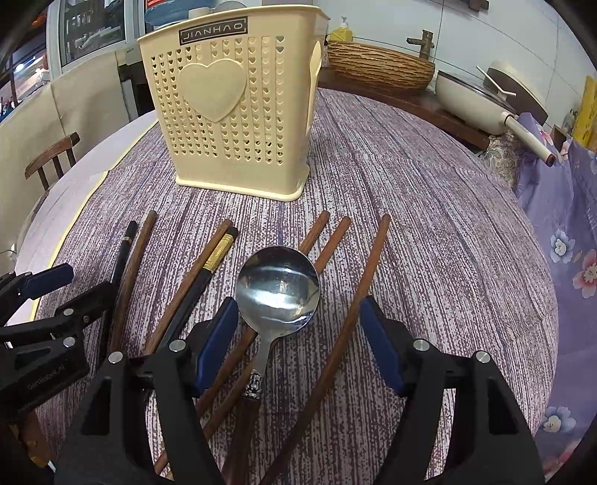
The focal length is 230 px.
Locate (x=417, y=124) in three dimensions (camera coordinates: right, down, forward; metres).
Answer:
(0.236, -0.232, 0.372)

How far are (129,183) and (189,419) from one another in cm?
26.7

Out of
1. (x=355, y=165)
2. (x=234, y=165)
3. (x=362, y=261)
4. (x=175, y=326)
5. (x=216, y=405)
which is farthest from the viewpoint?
(x=355, y=165)

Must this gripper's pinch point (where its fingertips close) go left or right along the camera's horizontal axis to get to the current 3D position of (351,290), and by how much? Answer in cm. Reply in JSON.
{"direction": "right", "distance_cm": 3.3}

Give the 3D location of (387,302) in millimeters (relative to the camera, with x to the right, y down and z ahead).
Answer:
(58, 40, 139)

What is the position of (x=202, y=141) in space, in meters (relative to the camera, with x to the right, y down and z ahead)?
(-0.081, -0.082, 0.166)

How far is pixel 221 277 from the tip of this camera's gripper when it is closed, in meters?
0.056

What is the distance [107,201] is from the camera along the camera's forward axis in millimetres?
189

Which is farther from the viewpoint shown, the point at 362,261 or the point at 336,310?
the point at 362,261

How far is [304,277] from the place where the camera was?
11.3 cm

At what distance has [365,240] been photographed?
0.562 ft

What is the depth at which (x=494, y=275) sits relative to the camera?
15.4 cm

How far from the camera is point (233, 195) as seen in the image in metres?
0.198

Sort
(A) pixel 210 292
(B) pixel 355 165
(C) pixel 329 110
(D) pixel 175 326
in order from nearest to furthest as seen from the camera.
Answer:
(D) pixel 175 326
(A) pixel 210 292
(B) pixel 355 165
(C) pixel 329 110

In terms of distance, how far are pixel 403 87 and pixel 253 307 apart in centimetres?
74.2

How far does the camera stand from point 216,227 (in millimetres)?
173

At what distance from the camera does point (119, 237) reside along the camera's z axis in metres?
0.161

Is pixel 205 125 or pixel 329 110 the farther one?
pixel 329 110

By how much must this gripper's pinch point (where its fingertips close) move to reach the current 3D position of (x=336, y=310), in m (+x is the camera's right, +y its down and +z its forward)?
(0.022, 0.006, 0.006)

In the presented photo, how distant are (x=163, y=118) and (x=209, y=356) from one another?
186 mm

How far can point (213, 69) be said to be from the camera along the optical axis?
0.371 feet

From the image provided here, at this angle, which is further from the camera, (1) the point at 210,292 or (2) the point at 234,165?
(2) the point at 234,165

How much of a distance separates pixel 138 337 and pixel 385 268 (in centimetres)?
17.6

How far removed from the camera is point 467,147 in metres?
0.501

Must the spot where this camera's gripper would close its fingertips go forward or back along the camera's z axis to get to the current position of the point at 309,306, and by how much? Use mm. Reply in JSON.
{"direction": "back", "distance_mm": 19}

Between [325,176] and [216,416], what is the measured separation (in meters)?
0.217

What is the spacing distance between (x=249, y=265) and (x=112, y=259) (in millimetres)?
135
